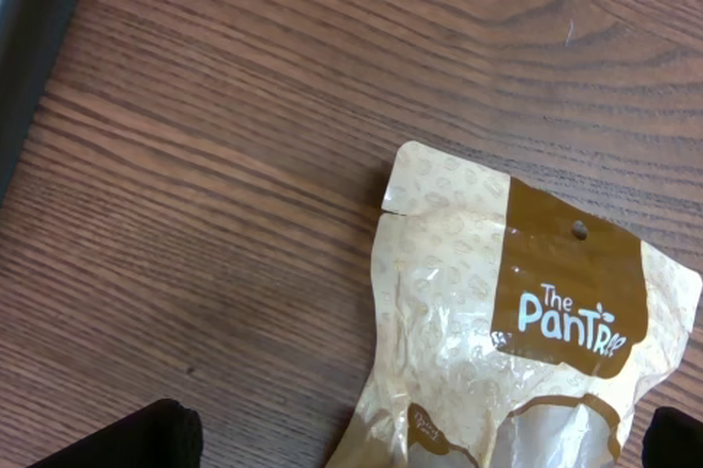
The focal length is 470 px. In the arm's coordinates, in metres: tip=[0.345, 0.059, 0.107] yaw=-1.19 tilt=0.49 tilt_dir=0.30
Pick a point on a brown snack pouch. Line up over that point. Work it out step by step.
Brown snack pouch: at (537, 306)
Where the gripper would land: (405, 367)
Offset right in the picture ≈ 0.043 m
Offset up in the picture ≈ 0.022 m
Picture right, in the arm's axes = (cos(yaw), sin(yaw)) = (cos(-1.19), sin(-1.19)) = (0.372, -0.928)
Picture up, in the arm's axes = (-sin(yaw), cos(yaw)) = (0.928, 0.372)
Move = offset right × picture right + offset up × picture up = 0.043 × (0.372, -0.928) + 0.022 × (0.928, 0.372) = (0.036, -0.032) m
New position = tip + move = (0.345, 0.059) + (0.036, -0.032) = (0.381, 0.027) m
Length of the move = √(0.036² + (-0.032)²) = 0.048 m
Lined up before moving (within 0.02 m)? 0.048 ≥ 0.02, so no
